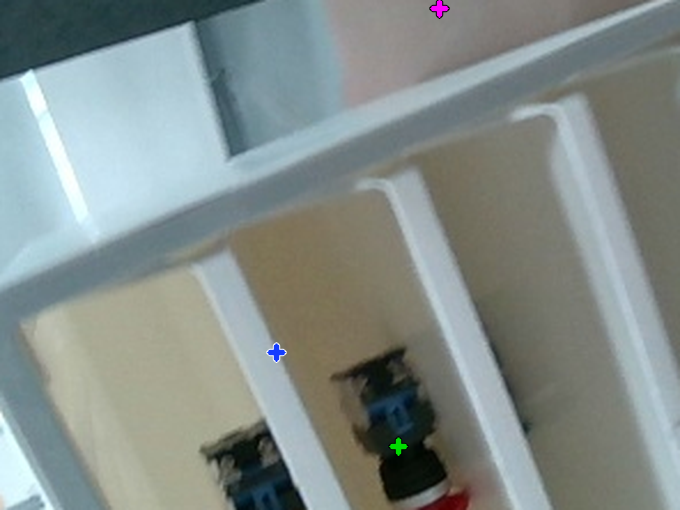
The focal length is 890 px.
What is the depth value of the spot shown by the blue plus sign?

About 27.7 cm.

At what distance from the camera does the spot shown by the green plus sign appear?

The camera is 38.3 cm from the spot shown by the green plus sign.

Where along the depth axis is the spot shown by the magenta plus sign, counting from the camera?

The spot shown by the magenta plus sign sits about 56.4 cm away.

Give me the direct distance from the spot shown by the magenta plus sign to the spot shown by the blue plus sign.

Roughly 35.3 cm in a straight line.

